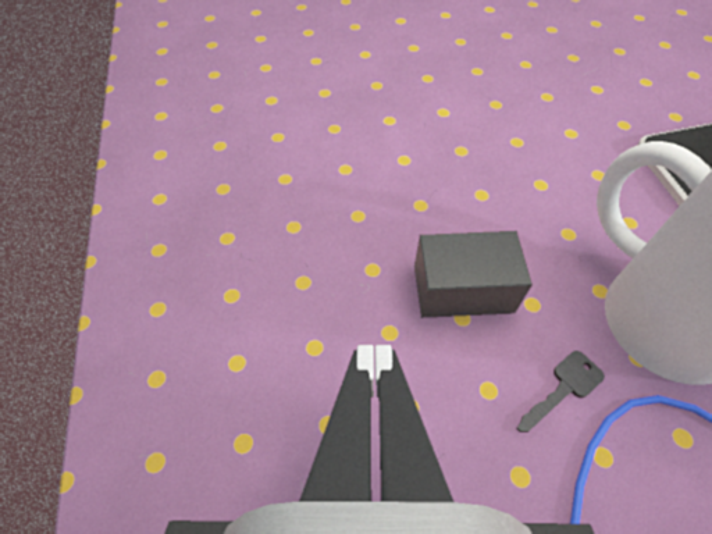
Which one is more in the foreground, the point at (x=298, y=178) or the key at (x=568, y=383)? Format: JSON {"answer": "key at (x=568, y=383)"}
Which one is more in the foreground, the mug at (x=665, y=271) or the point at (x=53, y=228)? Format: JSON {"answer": "mug at (x=665, y=271)"}
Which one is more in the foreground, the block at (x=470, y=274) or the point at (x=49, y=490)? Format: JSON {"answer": "block at (x=470, y=274)"}
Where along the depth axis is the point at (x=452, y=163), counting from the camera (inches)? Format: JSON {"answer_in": 12.1}
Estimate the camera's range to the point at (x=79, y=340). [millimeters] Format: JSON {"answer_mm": 242}
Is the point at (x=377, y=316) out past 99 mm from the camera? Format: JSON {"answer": true}
